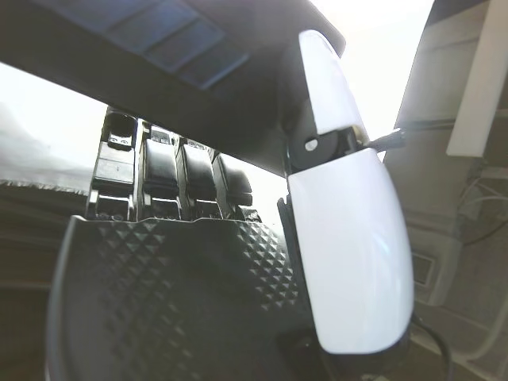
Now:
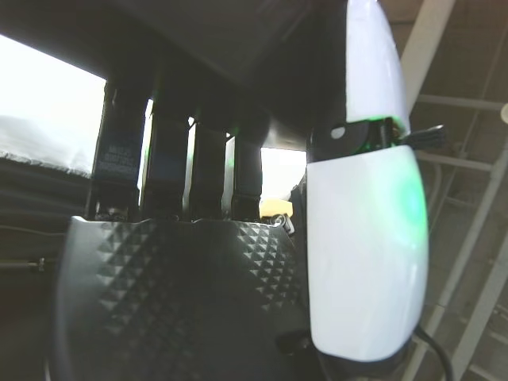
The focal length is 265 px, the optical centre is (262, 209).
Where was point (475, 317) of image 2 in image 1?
out of view
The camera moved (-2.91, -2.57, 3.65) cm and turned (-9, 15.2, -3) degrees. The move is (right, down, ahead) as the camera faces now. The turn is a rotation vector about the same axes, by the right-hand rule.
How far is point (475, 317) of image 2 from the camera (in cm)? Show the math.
Same point in image 1: out of view, so can't triangulate
Depth by eye ≈ 177.5 cm
